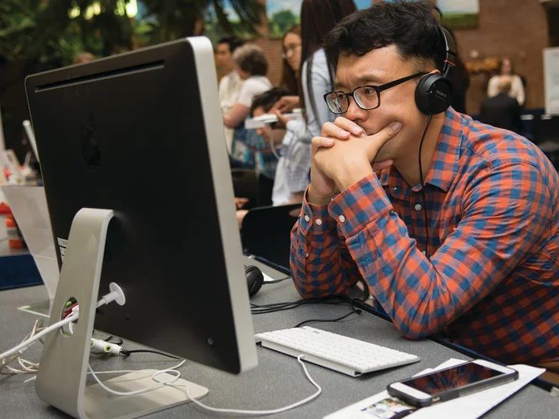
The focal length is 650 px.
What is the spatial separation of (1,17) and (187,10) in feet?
13.7

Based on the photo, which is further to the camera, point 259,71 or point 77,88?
point 259,71

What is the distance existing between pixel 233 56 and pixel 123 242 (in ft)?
12.6

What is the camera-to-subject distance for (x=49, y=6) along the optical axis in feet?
18.9

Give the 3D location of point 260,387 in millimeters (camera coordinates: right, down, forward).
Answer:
(-28, 267, 972)

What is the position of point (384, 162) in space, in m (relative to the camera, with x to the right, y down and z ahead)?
(0.22, -0.10, 1.33)

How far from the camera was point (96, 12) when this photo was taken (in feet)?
19.0

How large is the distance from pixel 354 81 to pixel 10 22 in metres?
8.72

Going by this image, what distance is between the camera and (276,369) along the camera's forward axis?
104 centimetres

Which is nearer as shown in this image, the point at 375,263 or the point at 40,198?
the point at 375,263

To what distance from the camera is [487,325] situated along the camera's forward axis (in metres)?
1.25

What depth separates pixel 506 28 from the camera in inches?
538

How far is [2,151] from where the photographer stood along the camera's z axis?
5.14m

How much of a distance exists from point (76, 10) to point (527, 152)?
541cm

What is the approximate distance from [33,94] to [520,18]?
1420 cm

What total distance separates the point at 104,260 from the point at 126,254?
0.22 feet

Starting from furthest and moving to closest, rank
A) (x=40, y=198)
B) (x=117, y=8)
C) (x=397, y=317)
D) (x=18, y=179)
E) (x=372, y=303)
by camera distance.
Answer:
(x=117, y=8)
(x=18, y=179)
(x=372, y=303)
(x=40, y=198)
(x=397, y=317)

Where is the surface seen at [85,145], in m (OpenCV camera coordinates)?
(-0.29, -0.09, 0.96)

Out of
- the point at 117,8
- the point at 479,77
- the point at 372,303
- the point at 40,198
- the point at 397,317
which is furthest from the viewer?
the point at 479,77

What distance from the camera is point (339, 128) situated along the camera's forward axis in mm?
1271

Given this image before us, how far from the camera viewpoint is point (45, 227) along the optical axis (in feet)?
4.95

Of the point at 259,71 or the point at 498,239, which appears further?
the point at 259,71

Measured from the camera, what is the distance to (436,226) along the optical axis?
4.48 feet
